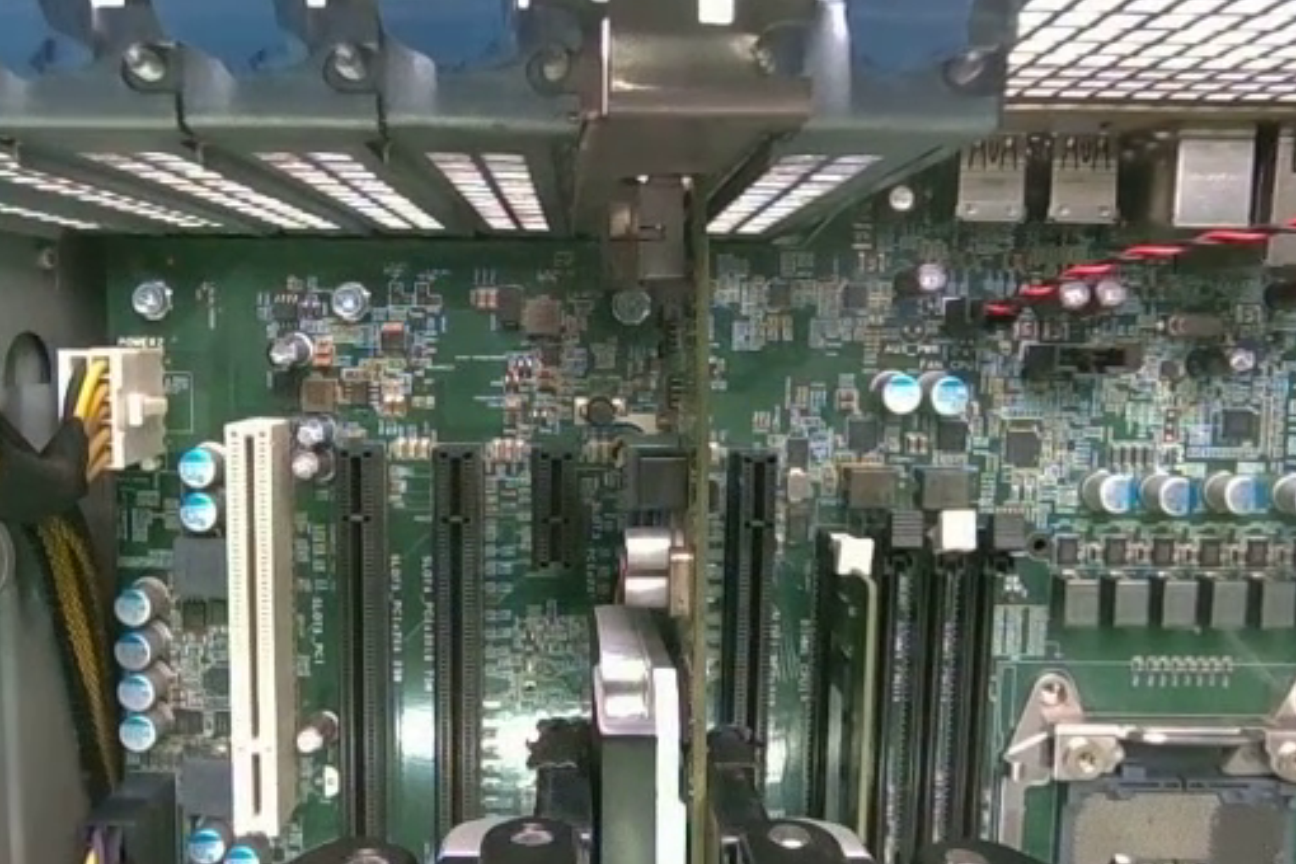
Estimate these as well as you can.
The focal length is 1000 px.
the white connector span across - 1.3 cm
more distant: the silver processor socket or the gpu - the silver processor socket
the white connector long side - 8.7 cm
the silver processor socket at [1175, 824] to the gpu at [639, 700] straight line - 15.8 cm
